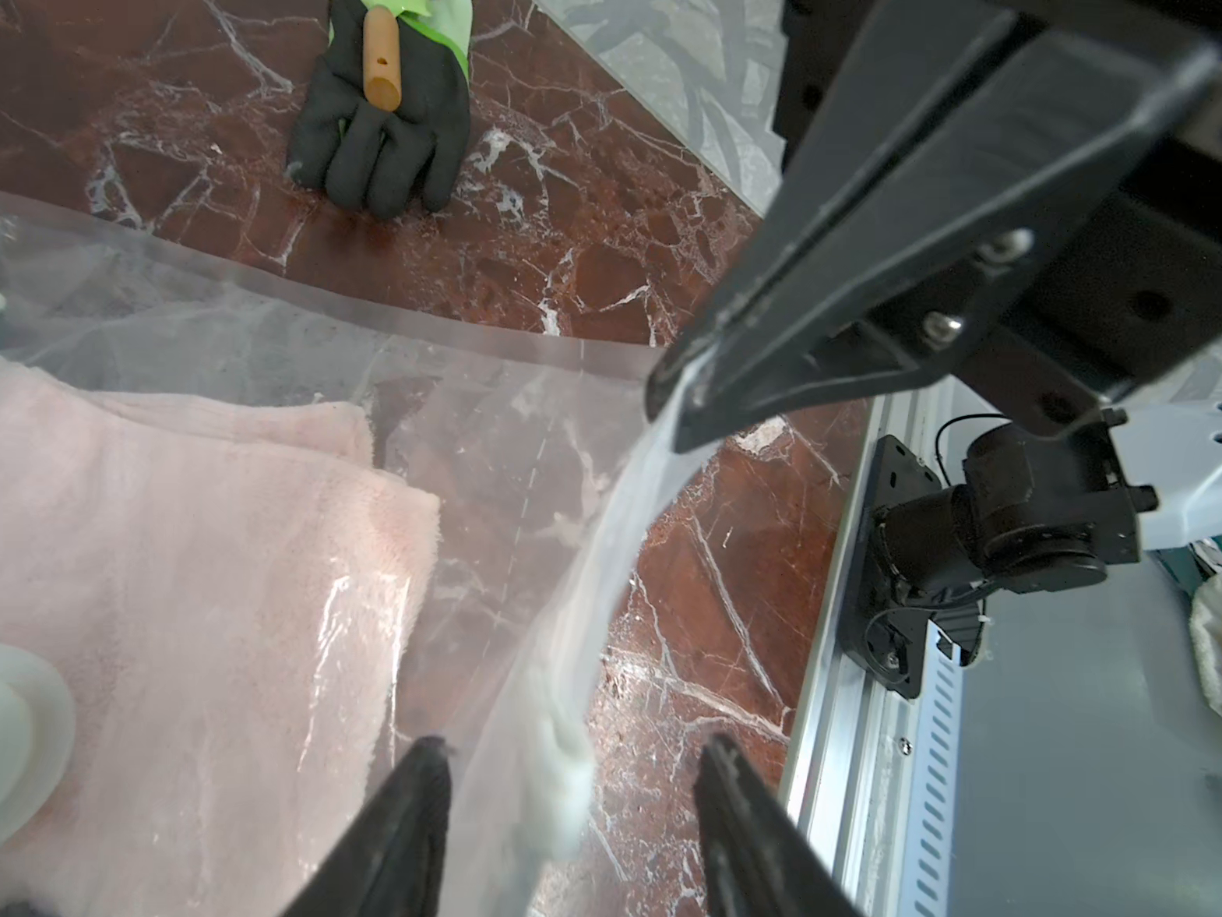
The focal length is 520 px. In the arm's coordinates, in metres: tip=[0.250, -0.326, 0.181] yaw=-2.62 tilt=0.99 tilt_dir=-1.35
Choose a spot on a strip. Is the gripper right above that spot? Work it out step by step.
Strip: at (606, 567)
Going straight down, the gripper lands at: (418, 747)
Gap right in the picture ≈ -0.002 m
Gap up in the picture ≈ 0.029 m
Picture right, in the arm's axes = (cos(yaw), sin(yaw)) = (cos(-2.62), sin(-2.62)) = (-0.867, -0.498)
Picture up, in the arm's axes = (-sin(yaw), cos(yaw)) = (0.498, -0.867)
Move = gap right × picture right + gap up × picture up = -0.002 × (-0.867, -0.498) + 0.029 × (0.498, -0.867) = (0.016, -0.024) m
Goal = tip + move = (0.250, -0.326) + (0.016, -0.024) = (0.266, -0.350) m
Length of the move = √(0.016² + (-0.024)²) = 0.029 m
Lined up (within 0.02 m)? 0.029 ≥ 0.02, so no
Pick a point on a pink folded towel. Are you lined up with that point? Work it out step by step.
Pink folded towel: at (152, 567)
Going straight down, the gripper lands at: (418, 747)
Gap right in the picture ≈ -0.104 m
Gap up in the picture ≈ 0.053 m
Picture right, in the arm's axes = (cos(yaw), sin(yaw)) = (cos(-2.62), sin(-2.62)) = (-0.867, -0.498)
Picture up, in the arm's axes = (-sin(yaw), cos(yaw)) = (0.498, -0.867)
Move = gap right × picture right + gap up × picture up = -0.104 × (-0.867, -0.498) + 0.053 × (0.498, -0.867) = (0.117, 0.006) m
Goal = tip + move = (0.250, -0.326) + (0.117, 0.006) = (0.367, -0.320) m
Length of the move = √(0.117² + 0.006²) = 0.117 m
Lined up (within 0.02 m)? 0.117 ≥ 0.02, so no
